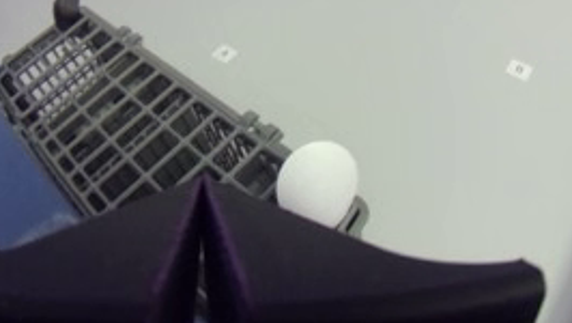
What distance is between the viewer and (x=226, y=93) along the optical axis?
36.8 centimetres

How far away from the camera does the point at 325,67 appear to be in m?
0.365

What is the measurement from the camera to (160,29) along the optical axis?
424 mm

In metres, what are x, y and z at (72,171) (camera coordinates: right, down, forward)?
(-0.092, 0.007, 0.200)

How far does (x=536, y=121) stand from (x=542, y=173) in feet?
0.129

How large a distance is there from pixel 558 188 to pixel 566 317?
0.082m

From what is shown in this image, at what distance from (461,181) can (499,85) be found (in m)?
0.083

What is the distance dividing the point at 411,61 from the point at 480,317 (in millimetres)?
328

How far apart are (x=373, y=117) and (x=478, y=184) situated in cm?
8.7

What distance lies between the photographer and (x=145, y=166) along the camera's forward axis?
19.4cm

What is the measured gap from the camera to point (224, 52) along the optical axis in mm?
393

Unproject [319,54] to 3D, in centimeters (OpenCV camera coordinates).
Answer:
(2.7, -8.1, 37.2)

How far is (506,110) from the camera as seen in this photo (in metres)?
0.314

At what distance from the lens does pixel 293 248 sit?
64 millimetres

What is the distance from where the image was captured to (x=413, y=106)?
0.331 meters

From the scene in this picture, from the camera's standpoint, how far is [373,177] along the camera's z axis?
1.017 ft

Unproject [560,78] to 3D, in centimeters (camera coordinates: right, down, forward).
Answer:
(20.4, -4.9, 31.7)

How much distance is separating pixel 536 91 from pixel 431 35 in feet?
0.312
